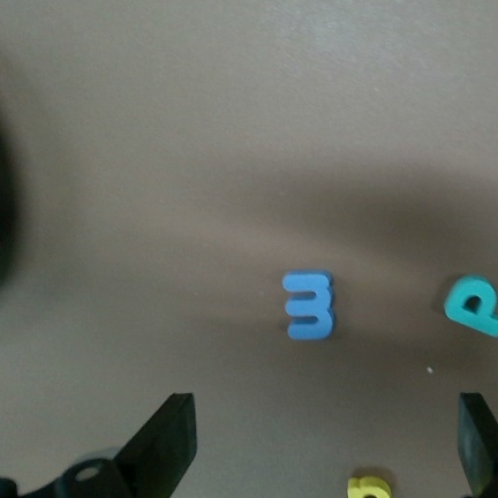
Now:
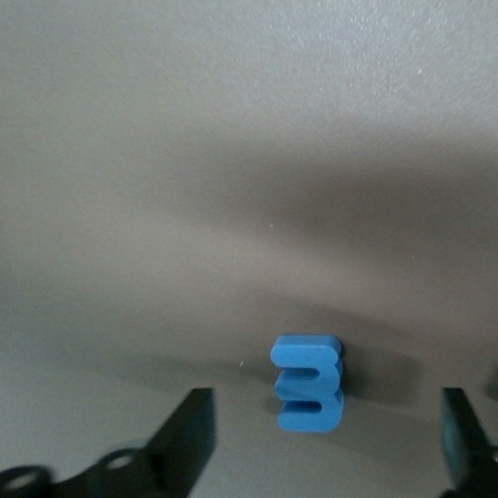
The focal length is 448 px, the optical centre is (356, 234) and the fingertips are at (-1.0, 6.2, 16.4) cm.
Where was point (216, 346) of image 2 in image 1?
[243, 280]
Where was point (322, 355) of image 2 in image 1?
[318, 282]
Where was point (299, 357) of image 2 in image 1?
[302, 284]
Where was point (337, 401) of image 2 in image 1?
[329, 315]
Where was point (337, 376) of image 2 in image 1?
[329, 297]
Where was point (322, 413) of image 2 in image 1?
[318, 324]
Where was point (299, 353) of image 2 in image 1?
[302, 281]
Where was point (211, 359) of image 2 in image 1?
[239, 294]
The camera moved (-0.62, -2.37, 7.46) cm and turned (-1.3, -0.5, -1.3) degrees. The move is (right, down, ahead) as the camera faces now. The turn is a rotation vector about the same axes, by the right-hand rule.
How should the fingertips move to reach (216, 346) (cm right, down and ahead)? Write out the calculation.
Same point in image 1: (243, 280)
Lens distortion: small
Without the rotation = (243, 280) rotated by (1.3, 0.5, 1.3) degrees = (246, 267)
Parallax in y = 267 - 346 = -79 px
Pixels from centre = 267 - 234 = 33 px
Depth = (focal length * move down - pixels from centre * move ahead) / parallax = (448 * (-2.37) - 33 * 7.46) / (-79) = (-1061.76 - 246.18) / (-79) = -1307.94 / (-79) = 16.6 cm
Right of the camera = (x - centre x) * depth / focal length = (216 - 356) * 16.6 / 448 = -5.2 cm
Down from the camera = (y - centre y) * depth / focal length = (346 - 234) * 16.6 / 448 = 4.2 cm
From the fingertips = (right, down, depth) - fingertips = (-5.2, 4.2, 16.6) - (-1.0, 6.2, 16.4) = (-4.2, -2.0, 0.2) cm
Would the fingertips close on that exact spot? no
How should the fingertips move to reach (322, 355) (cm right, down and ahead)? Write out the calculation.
Same point in image 1: (318, 282)
Lens distortion: small
Without the rotation = (318, 282) rotated by (1.3, 0.5, 1.3) degrees = (321, 271)
Parallax in y = 271 - 355 = -84 px
Pixels from centre = 271 - 234 = 37 px
Depth = (focal length * move down - pixels from centre * move ahead) / parallax = (448 * (-2.37) - 37 * 7.46) / (-84) = (-1061.76 - 276.02) / (-84) = -1337.78 / (-84) = 15.9 cm
Right of the camera = (x - centre x) * depth / focal length = (322 - 356) * 15.9 / 448 = -1.2 cm
Down from the camera = (y - centre y) * depth / focal length = (355 - 234) * 15.9 / 448 = 4.3 cm
From the fingertips = (right, down, depth) - fingertips = (-1.2, 4.3, 15.9) - (-1.0, 6.2, 16.4) = (-0.2, -1.9, -0.5) cm
Would the fingertips close on that exact spot? no
